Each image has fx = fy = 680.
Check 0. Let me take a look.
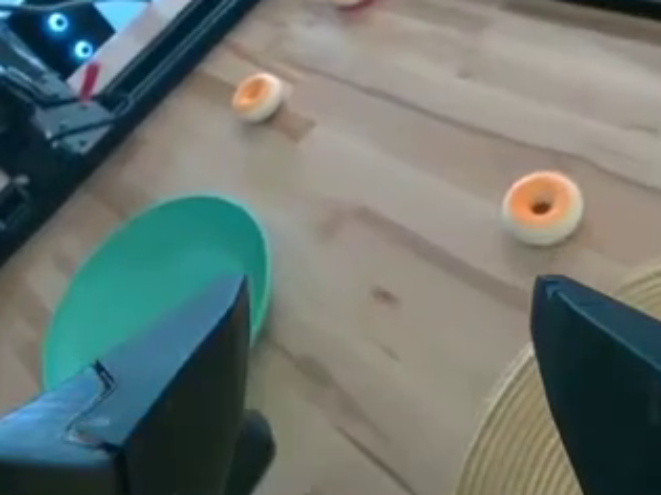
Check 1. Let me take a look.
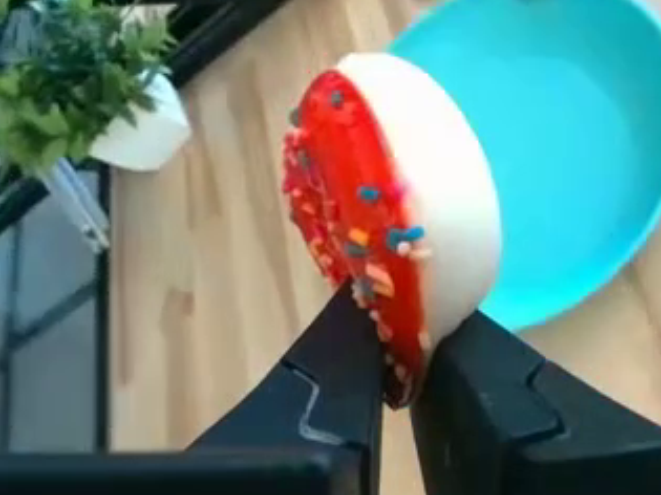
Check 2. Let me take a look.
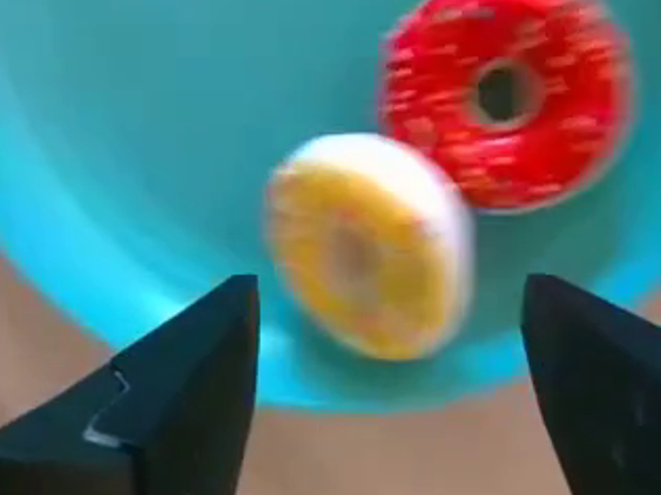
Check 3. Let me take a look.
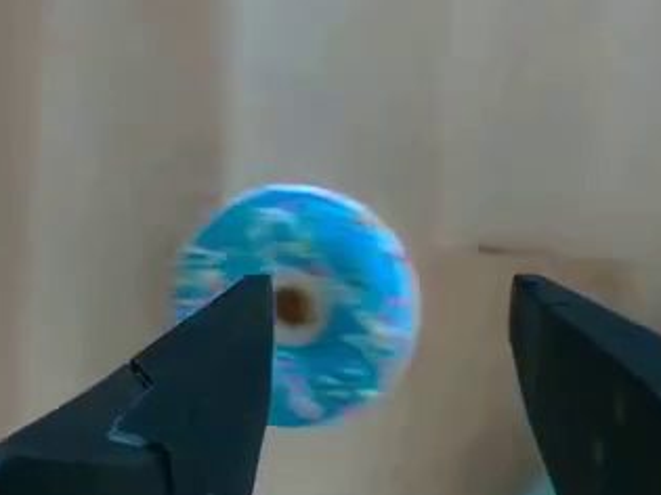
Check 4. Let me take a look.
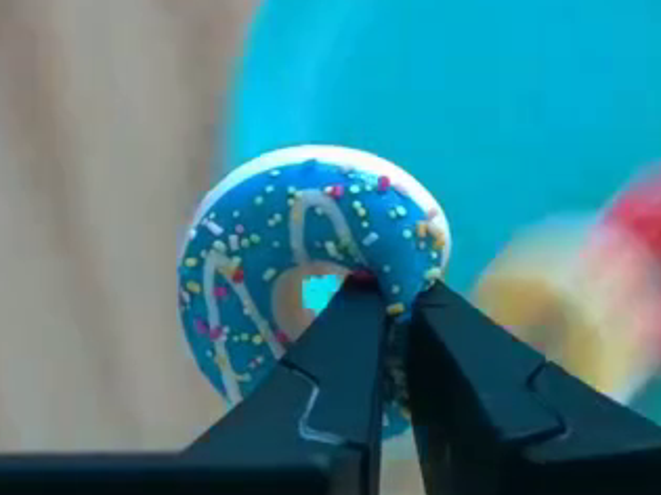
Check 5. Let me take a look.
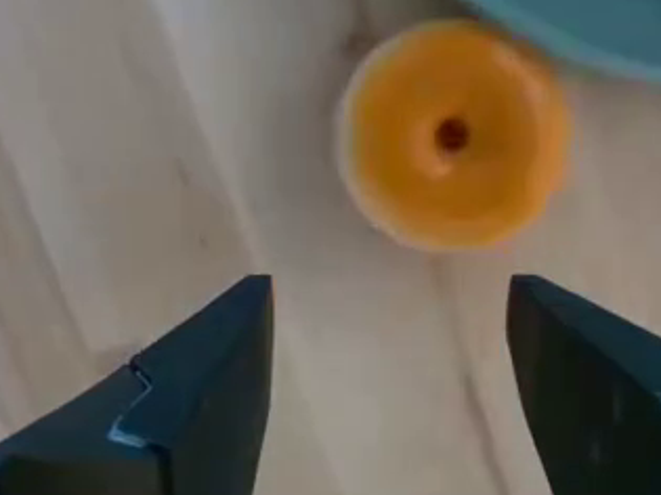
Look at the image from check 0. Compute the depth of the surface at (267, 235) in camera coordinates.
Roughly 0.498 m.
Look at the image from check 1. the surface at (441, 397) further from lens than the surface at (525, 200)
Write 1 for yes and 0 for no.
0
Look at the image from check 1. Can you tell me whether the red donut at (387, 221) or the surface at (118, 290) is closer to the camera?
The red donut at (387, 221).
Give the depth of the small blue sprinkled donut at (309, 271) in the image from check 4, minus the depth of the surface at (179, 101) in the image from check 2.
-0.071 m.
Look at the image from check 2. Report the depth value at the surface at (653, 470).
Roughly 0.074 m.
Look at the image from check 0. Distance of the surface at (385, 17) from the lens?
Roughly 0.611 m.
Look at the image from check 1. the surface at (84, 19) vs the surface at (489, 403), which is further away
The surface at (84, 19).
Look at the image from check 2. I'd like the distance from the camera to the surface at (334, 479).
Roughly 0.183 m.
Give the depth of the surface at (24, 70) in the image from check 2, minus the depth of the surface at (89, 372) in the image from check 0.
0.099 m.
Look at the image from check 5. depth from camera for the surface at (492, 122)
Roughly 0.144 m.
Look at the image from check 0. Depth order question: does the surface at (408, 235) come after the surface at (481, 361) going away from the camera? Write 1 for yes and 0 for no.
1
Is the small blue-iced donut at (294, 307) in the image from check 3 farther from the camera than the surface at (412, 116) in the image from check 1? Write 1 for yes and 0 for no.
1
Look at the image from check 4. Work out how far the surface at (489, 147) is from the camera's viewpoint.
Roughly 0.206 m.
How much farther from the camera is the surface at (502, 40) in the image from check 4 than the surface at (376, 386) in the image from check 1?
0.140 m.
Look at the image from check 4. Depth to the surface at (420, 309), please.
Roughly 0.093 m.
